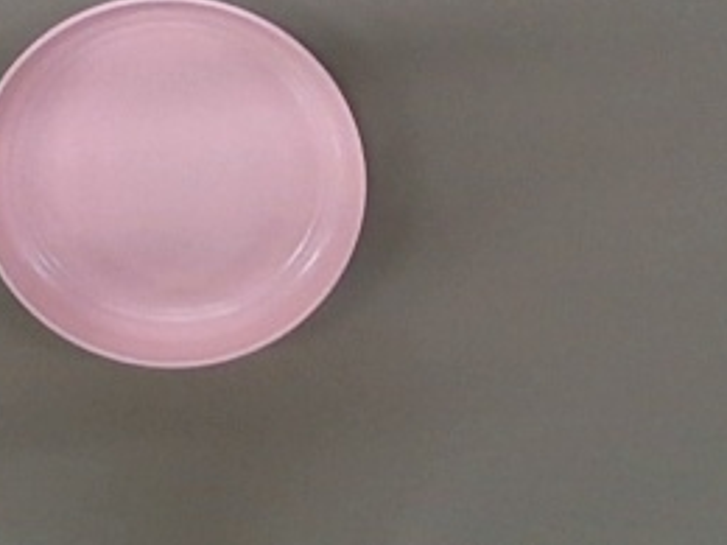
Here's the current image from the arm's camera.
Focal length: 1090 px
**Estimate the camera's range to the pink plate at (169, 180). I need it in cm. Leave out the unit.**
56.0

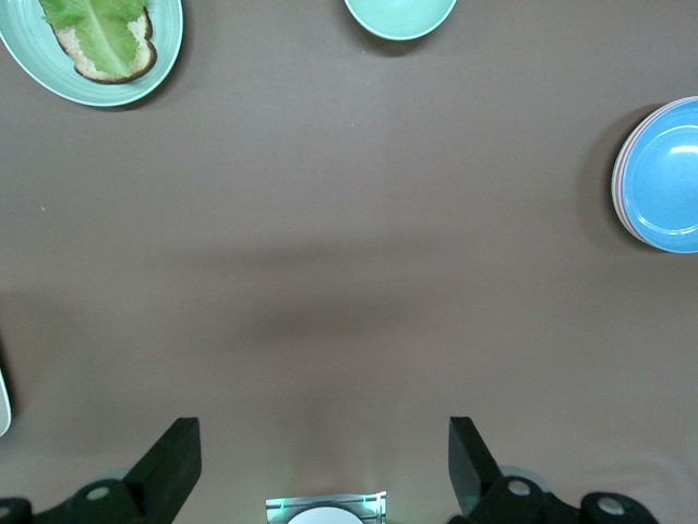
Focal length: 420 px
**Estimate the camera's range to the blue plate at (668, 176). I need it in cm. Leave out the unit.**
57.1

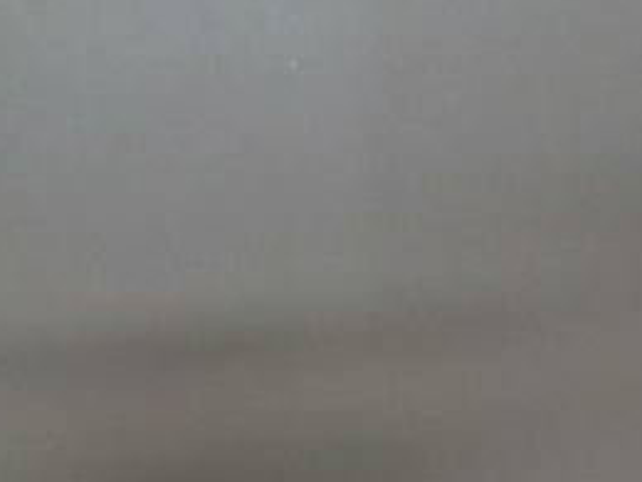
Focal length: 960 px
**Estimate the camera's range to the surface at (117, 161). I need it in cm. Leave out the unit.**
55.7

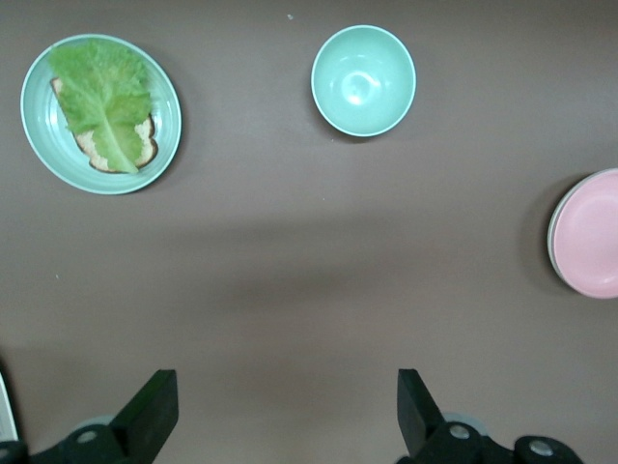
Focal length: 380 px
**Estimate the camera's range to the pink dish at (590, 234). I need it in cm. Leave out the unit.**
58.7

